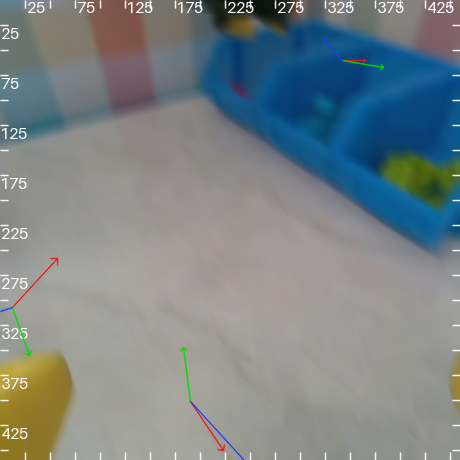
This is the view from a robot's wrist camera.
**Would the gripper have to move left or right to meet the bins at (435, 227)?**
Right

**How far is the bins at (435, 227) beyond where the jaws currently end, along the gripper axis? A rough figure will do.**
About 26 cm

